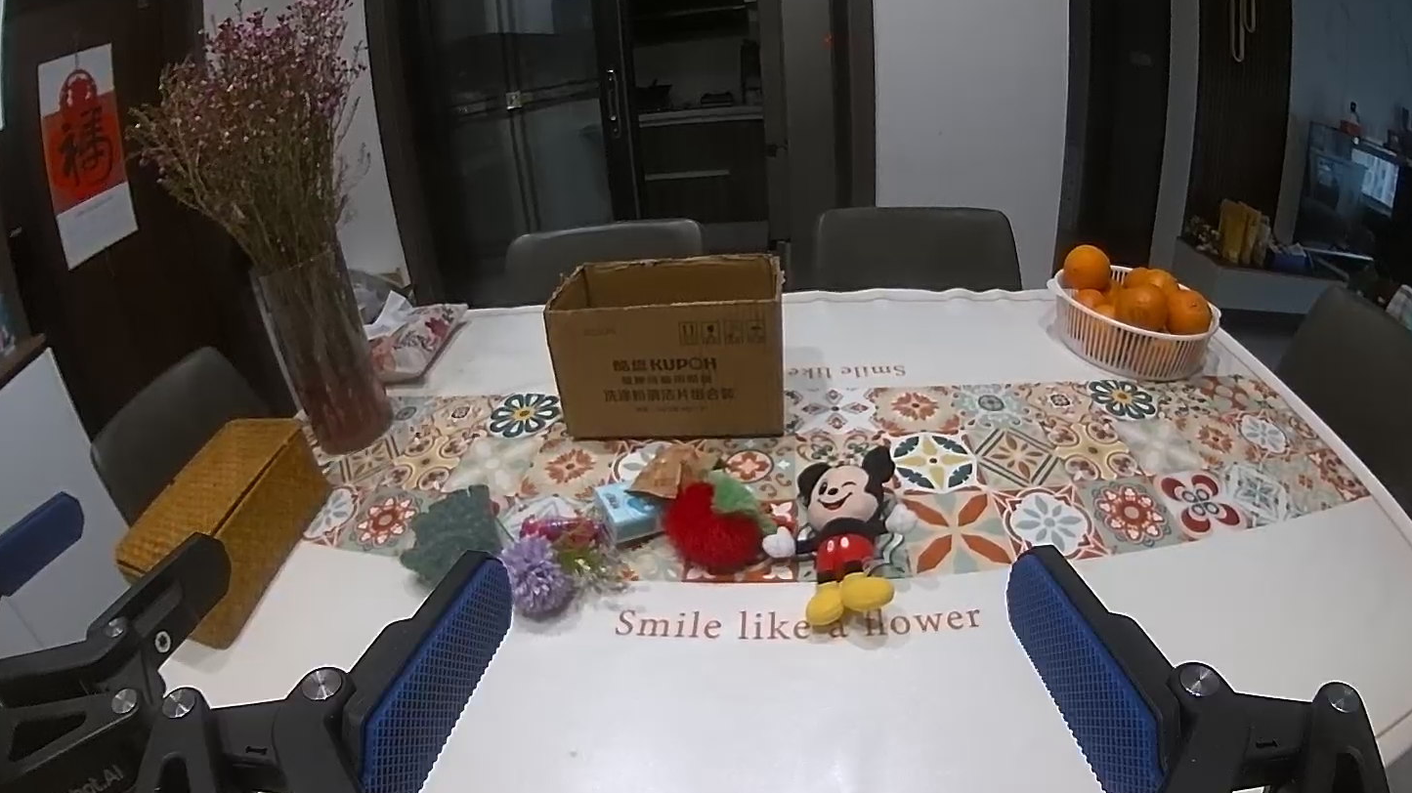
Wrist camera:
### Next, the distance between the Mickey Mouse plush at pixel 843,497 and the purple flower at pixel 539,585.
24.2 cm

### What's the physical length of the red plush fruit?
7.8 cm

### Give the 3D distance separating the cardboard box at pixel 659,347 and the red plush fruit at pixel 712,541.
20.5 cm

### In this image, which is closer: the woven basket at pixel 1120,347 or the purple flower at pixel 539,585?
the purple flower

